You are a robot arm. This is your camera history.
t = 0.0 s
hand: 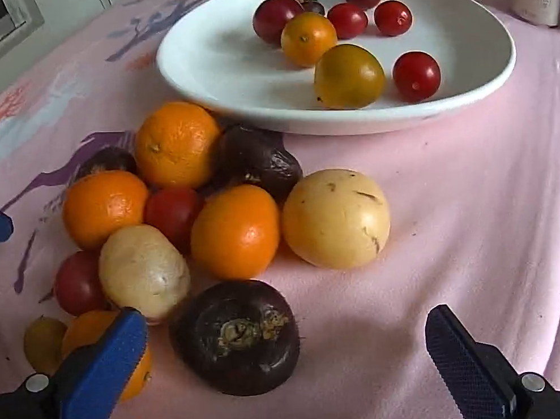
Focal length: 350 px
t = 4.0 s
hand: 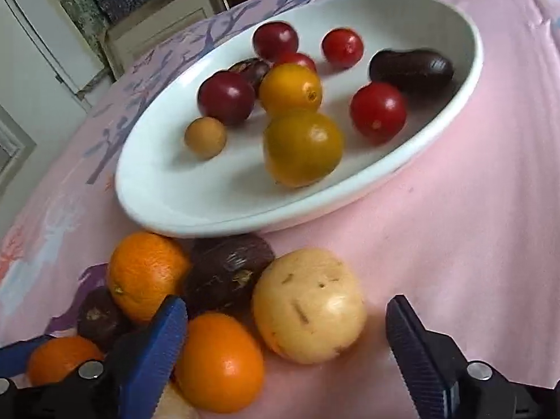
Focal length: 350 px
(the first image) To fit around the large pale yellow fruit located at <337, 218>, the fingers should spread 4.2 centimeters.
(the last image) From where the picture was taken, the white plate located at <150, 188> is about 21.5 centimeters away.
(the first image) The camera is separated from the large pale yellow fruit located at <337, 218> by 12.6 centimeters.
